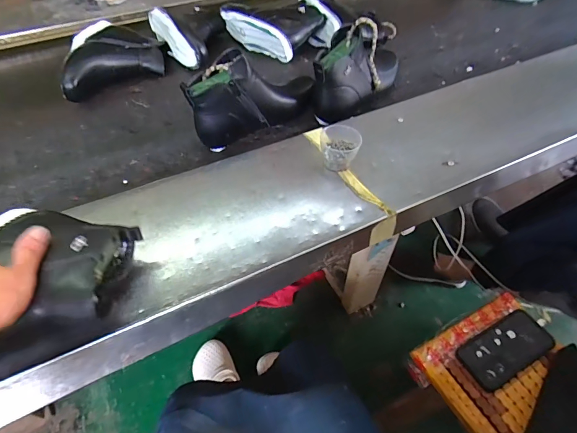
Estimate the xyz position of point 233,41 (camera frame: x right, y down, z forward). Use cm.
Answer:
(-14.9, -47.3, 96.9)

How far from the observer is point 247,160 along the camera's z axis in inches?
23.36

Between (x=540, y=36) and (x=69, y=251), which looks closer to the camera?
(x=69, y=251)

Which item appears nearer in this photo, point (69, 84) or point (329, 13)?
point (69, 84)

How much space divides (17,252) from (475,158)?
64.5 cm

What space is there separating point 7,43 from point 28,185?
0.545m

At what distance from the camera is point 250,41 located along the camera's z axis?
35.67 inches

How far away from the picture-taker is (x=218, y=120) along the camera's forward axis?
24.83 inches

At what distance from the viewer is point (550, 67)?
0.752 meters

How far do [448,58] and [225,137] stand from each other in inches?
23.56

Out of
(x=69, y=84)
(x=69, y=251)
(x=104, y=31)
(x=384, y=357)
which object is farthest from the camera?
(x=384, y=357)

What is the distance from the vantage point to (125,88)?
80.9cm

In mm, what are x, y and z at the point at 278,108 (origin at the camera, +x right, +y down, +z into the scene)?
(-18, -207, 690)

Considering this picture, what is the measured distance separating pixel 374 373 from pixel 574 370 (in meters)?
0.604

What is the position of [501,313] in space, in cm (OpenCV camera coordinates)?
(40.9, 18.7, 69.0)

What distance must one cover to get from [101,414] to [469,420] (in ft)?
3.128

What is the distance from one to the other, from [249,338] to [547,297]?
85.3cm

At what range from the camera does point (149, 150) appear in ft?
2.222

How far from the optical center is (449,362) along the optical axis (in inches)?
24.59

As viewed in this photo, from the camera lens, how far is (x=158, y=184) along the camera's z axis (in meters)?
0.562

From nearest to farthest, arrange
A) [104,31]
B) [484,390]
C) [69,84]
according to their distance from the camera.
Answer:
[484,390]
[69,84]
[104,31]

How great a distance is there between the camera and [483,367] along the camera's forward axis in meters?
0.610

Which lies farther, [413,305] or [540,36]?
[413,305]
